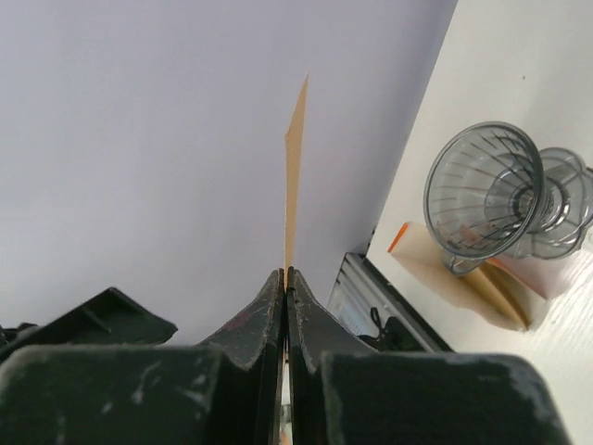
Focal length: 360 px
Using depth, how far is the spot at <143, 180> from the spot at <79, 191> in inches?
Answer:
4.2 inches
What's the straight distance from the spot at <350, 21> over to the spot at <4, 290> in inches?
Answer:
30.9 inches
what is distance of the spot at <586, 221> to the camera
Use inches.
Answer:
11.1 inches
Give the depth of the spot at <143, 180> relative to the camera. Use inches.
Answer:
25.2 inches
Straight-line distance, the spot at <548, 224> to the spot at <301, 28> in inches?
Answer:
19.7 inches
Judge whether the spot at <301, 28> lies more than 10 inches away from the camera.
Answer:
Yes
